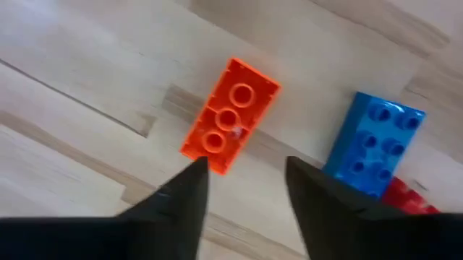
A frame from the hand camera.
If a robot sorting these two by position mixed up its rule and ordered them right-to-left instead of left-to-right, which comes first, the orange block at x=247, y=90 or the long blue eight-stud brick at x=381, y=122? The long blue eight-stud brick
Which side of the orange block at x=247, y=90, right or left in the camera view, faces away from the long blue eight-stud brick at x=381, y=122? Left
